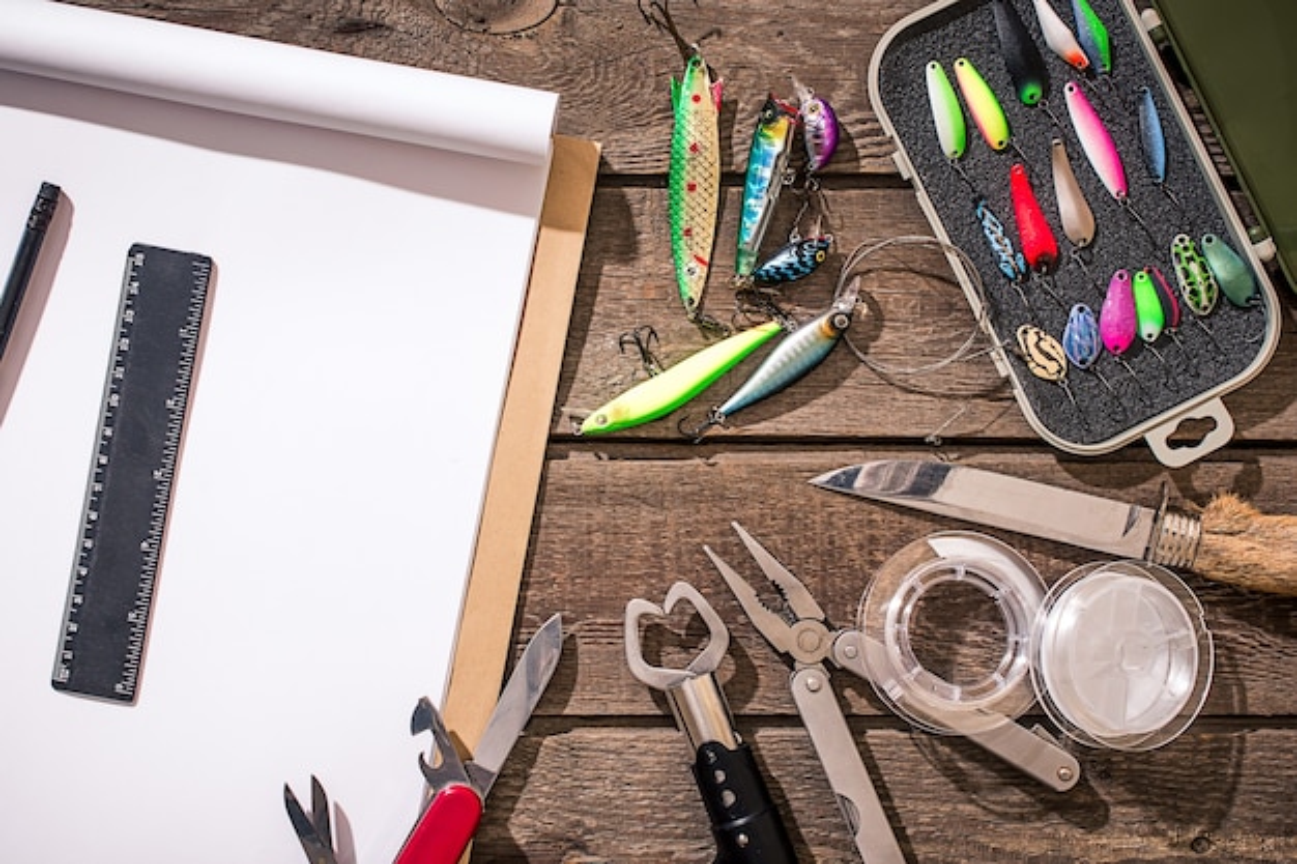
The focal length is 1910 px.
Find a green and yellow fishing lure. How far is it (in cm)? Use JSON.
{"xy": [676, 382], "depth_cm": 67.4}
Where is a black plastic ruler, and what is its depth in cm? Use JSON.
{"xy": [131, 473], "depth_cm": 66.7}
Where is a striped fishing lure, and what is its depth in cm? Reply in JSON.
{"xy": [695, 179], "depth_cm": 68.1}
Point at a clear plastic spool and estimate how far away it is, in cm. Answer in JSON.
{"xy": [906, 635], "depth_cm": 67.6}
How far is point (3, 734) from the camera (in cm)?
66.4
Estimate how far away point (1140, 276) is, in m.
0.684
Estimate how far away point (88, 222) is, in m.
0.677
